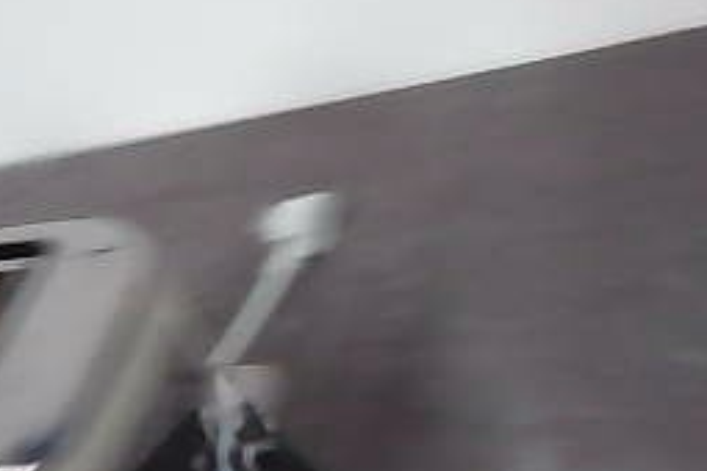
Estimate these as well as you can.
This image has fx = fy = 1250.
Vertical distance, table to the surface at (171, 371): 0.144m
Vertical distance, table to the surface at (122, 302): 0.178m
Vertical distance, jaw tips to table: 0.325m
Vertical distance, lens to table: 0.411m
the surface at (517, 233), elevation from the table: 0.000m
